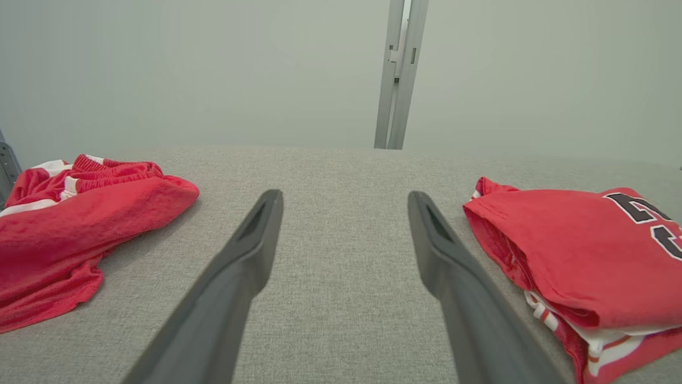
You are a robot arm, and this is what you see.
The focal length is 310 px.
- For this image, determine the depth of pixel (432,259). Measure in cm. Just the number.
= 8.4
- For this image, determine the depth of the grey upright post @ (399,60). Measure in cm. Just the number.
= 74.1
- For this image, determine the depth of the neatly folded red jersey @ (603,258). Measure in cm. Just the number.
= 25.9
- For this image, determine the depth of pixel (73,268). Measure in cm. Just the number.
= 23.1
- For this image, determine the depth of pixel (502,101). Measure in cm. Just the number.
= 79.7
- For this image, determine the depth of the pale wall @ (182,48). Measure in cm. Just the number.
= 70.0
